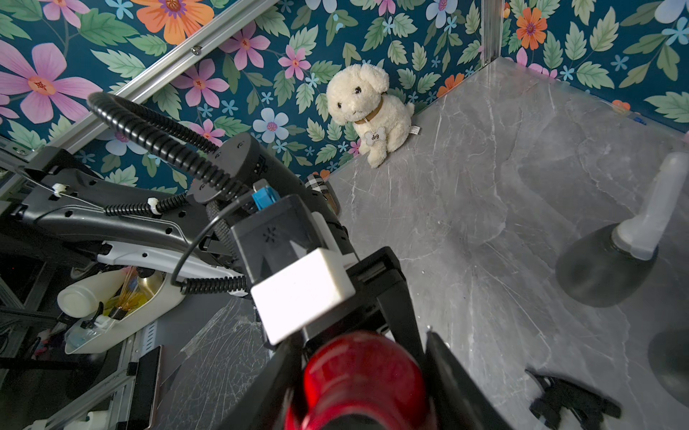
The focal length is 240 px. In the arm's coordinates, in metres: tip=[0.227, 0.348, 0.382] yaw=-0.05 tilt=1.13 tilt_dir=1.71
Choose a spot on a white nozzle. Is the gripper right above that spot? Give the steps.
White nozzle: at (640, 232)
Spot straight below the gripper: (357, 347)
Gap right in the picture ≈ 0.219 m
Gap up in the picture ≈ 0.109 m
Picture right, in the arm's axes = (cos(yaw), sin(yaw)) = (cos(-0.05), sin(-0.05)) = (0.999, -0.050)
Picture up, in the arm's axes = (-sin(yaw), cos(yaw)) = (0.050, 0.999)
Move = gap right · picture right + gap up · picture up = 0.219 · (0.999, -0.050) + 0.109 · (0.050, 0.999) = (0.224, 0.098) m
Goal = tip + move = (0.227, 0.348) + (0.224, 0.098) = (0.451, 0.446) m
Length of the move = √(0.224² + 0.098²) = 0.244 m
Lined up (within 0.02 m)? 0.244 ≥ 0.02, so no
